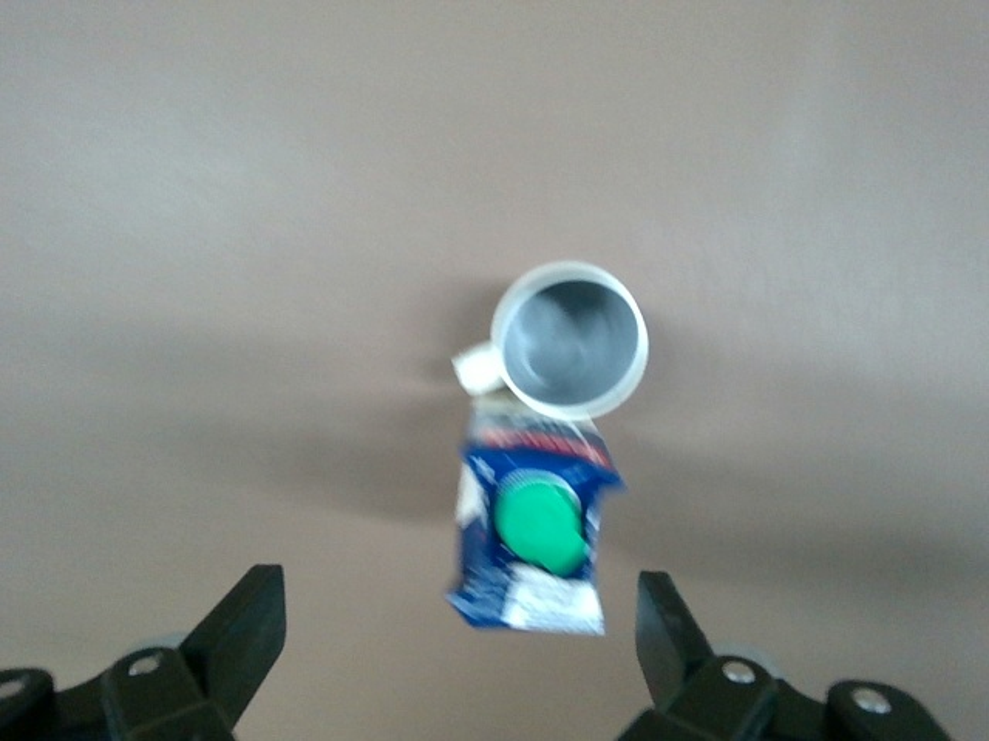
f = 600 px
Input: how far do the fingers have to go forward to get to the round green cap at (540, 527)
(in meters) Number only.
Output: 0.100
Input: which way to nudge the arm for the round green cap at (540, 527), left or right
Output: right
